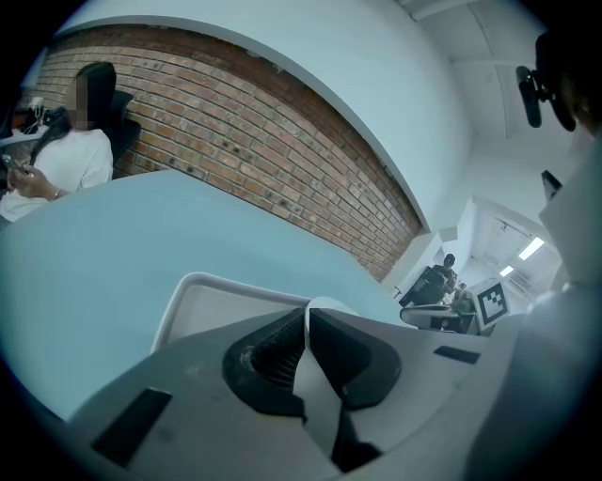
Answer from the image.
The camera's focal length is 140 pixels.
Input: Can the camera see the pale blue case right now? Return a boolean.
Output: false
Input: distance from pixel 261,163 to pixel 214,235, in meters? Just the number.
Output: 0.512
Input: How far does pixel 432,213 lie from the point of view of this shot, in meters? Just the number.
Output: 1.156
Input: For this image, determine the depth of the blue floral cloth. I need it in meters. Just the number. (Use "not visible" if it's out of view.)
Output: not visible
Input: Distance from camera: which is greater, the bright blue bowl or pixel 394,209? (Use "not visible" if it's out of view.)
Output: not visible
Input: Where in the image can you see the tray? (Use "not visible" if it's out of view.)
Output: 203,306
